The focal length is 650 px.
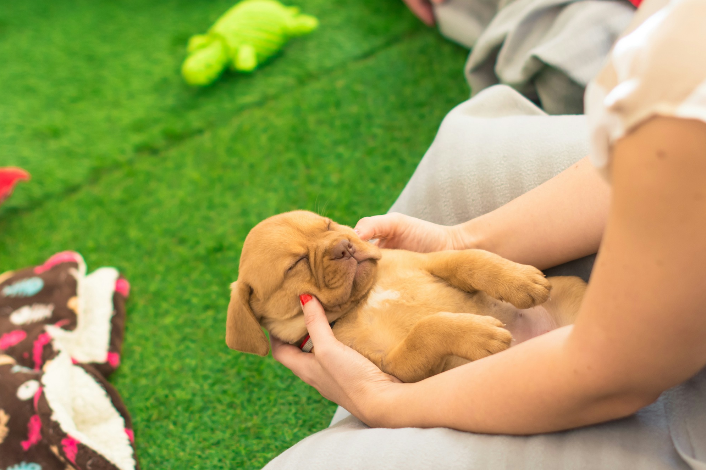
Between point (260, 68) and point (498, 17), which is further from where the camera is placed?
point (260, 68)

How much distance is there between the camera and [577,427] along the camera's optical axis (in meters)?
1.21

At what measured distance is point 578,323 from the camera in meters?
0.98

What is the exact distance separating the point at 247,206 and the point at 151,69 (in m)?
1.20

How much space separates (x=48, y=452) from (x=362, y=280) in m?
1.12

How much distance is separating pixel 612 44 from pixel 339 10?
161 centimetres

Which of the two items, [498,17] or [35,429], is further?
[498,17]

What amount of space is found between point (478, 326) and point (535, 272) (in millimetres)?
220

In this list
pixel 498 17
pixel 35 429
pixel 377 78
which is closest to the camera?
pixel 35 429

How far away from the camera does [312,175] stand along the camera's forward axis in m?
2.66

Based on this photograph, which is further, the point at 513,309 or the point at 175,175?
the point at 175,175

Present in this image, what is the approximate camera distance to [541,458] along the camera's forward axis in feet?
3.87

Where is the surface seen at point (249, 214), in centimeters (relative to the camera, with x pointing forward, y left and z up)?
(261, 42, 8)

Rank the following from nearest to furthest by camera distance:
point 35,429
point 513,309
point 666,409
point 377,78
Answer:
point 666,409
point 513,309
point 35,429
point 377,78

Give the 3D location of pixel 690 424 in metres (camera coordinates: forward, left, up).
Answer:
(1.19, -0.61, -0.34)

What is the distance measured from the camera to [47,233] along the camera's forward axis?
2.78m

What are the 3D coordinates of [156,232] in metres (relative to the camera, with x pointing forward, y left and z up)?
(2.67, 0.82, 0.01)

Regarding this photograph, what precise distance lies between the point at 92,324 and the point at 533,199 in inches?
63.3

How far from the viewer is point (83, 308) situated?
239 centimetres

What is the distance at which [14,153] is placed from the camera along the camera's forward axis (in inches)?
123

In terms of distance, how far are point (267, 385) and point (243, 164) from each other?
3.45 ft

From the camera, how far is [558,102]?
2268 millimetres

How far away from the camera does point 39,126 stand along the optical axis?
322 centimetres
